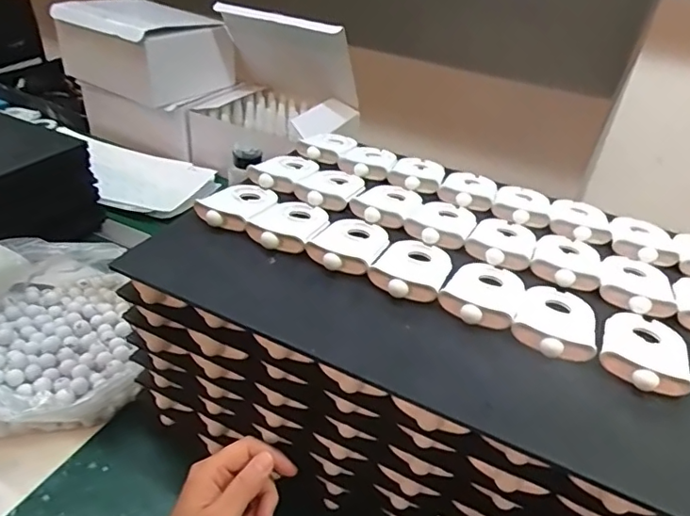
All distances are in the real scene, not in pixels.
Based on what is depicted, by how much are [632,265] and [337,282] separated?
27.8 centimetres

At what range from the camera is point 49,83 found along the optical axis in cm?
111.4

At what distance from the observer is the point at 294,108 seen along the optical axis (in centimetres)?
102.2

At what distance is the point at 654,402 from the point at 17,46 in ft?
4.255

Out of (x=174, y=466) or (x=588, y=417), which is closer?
(x=588, y=417)

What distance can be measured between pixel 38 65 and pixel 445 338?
1167 mm

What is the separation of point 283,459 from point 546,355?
210 millimetres

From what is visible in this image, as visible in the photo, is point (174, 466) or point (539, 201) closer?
point (174, 466)

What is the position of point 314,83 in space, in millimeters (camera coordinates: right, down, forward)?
(-58, -332, 1025)

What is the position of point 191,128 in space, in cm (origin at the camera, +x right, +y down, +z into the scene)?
(-26.2, -22.2, 92.1)

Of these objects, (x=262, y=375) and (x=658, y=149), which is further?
(x=658, y=149)

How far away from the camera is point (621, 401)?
1.206ft

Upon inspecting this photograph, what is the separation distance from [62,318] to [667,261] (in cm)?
60.8

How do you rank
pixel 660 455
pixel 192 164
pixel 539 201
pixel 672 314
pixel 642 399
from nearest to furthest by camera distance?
1. pixel 660 455
2. pixel 642 399
3. pixel 672 314
4. pixel 539 201
5. pixel 192 164

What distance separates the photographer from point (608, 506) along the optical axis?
12.76 inches

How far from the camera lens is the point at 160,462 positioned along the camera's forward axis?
1.607 feet

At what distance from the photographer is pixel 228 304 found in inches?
15.72

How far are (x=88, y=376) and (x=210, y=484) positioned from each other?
0.206 m

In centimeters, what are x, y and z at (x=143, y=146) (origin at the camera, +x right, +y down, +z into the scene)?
(-36.4, -20.2, 97.5)

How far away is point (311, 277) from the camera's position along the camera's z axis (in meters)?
0.440

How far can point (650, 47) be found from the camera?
106.5cm

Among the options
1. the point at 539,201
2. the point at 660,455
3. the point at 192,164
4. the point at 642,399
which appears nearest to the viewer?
the point at 660,455

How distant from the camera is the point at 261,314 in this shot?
15.49 inches
